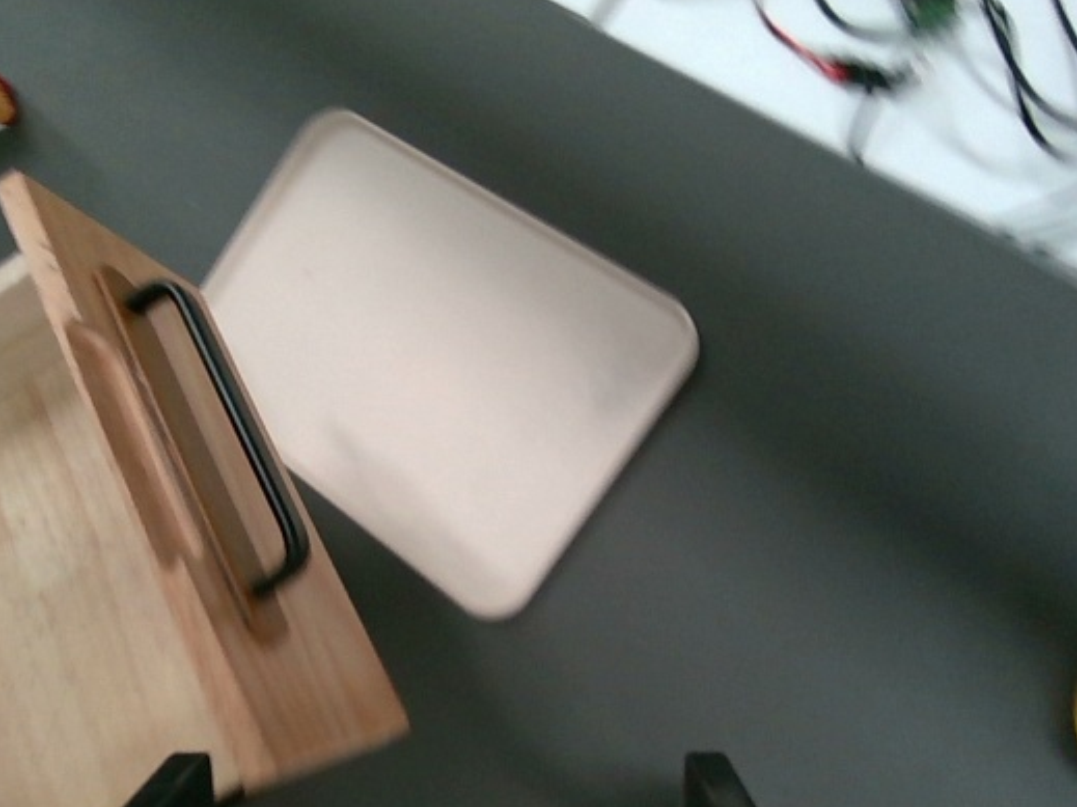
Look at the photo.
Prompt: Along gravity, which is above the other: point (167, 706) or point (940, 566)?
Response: Point (167, 706) is higher.

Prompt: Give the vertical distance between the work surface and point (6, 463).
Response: Its height is 9.5 in.

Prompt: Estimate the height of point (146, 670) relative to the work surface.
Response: Its height is 9.8 in.

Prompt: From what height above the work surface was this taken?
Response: The camera is at 22.8 in.

